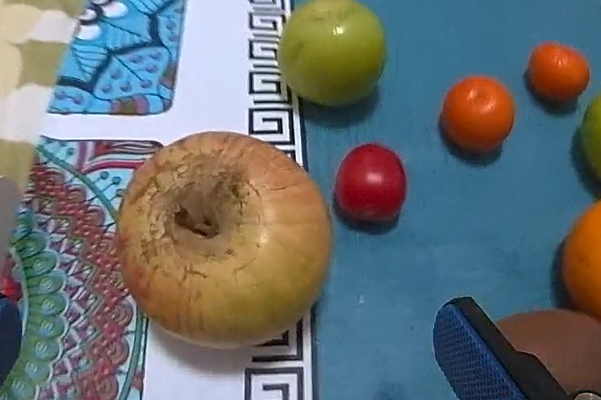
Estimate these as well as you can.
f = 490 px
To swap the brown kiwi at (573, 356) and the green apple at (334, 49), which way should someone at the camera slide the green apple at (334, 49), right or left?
right

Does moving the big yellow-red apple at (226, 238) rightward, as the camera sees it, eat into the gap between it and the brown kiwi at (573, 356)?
yes

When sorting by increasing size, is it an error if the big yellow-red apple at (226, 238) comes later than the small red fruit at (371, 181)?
no

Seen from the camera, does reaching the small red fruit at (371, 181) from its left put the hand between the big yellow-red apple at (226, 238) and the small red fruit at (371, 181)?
yes

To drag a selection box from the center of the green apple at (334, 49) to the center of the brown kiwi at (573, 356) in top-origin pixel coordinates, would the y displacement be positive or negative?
positive

